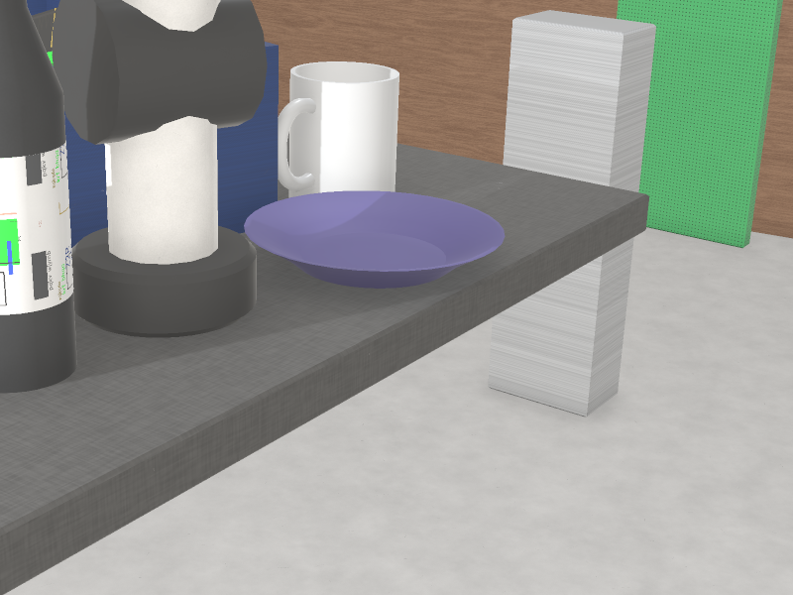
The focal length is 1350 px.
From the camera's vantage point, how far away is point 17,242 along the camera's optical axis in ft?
2.024

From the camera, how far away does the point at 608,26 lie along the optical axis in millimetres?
2135

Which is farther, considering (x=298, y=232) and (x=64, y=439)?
(x=298, y=232)

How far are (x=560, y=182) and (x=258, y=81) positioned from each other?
0.375 metres

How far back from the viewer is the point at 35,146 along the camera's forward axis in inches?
23.93

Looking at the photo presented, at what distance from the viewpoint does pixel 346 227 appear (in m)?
0.879

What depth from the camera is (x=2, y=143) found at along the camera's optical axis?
0.599 metres

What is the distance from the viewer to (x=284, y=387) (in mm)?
664

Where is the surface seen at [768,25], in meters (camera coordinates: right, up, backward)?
(0.839, 0.613, -3.037)

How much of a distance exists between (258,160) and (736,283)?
2281 millimetres

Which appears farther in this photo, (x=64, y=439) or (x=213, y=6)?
(x=213, y=6)

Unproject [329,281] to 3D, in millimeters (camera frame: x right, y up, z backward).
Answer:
(-40, 10, -797)

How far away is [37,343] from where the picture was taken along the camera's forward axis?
0.639 metres

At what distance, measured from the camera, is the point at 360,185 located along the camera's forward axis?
3.015 ft

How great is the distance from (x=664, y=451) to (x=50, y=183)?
1724 millimetres

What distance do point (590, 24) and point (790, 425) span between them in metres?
0.771

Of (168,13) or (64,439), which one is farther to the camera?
(168,13)

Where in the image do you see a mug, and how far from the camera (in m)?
[339, 128], 0.902 m
